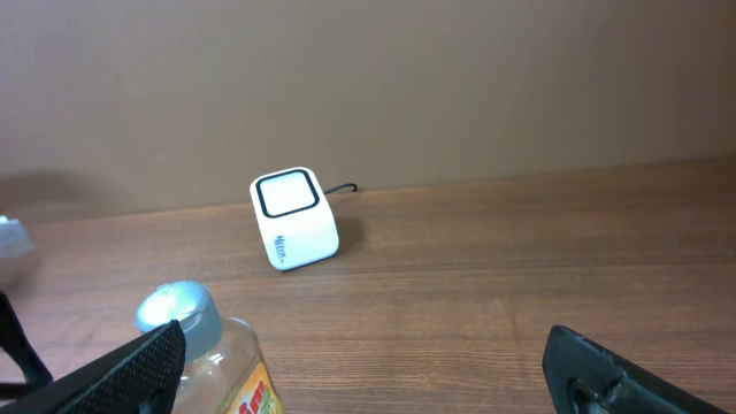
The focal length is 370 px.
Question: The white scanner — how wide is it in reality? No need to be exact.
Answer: 9 centimetres

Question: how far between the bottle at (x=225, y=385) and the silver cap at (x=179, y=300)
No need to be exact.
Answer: 5 centimetres

